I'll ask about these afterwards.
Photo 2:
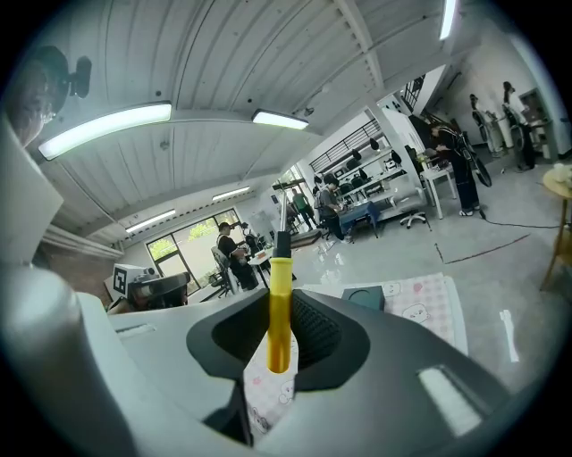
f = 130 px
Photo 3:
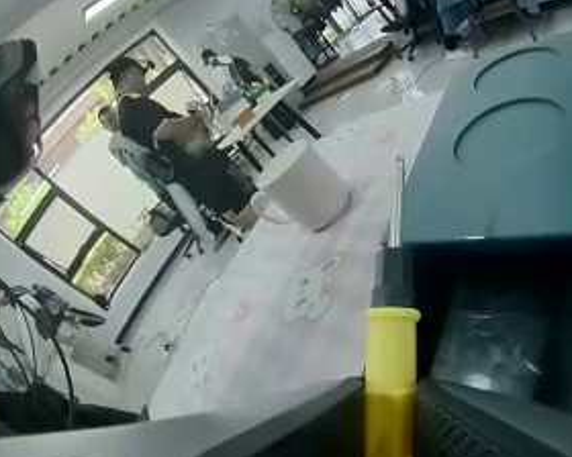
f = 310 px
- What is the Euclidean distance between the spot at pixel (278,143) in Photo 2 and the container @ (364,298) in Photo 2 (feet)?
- 11.4 ft
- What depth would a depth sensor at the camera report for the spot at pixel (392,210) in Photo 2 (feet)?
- 8.5 ft
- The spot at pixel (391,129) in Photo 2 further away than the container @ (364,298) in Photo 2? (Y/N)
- Y
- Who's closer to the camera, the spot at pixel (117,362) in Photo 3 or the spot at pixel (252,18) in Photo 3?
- the spot at pixel (117,362) in Photo 3
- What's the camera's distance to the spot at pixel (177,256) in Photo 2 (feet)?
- 13.3 ft
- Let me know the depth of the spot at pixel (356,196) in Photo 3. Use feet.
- 1.3 ft
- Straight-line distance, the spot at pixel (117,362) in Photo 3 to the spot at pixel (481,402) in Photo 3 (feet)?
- 17.1 ft
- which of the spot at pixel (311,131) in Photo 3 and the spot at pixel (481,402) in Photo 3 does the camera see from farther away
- the spot at pixel (311,131) in Photo 3
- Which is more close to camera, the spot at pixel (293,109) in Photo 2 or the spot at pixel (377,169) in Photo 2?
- the spot at pixel (293,109) in Photo 2
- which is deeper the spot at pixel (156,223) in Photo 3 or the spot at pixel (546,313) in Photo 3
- the spot at pixel (156,223) in Photo 3
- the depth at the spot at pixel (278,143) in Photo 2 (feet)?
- 9.9 ft
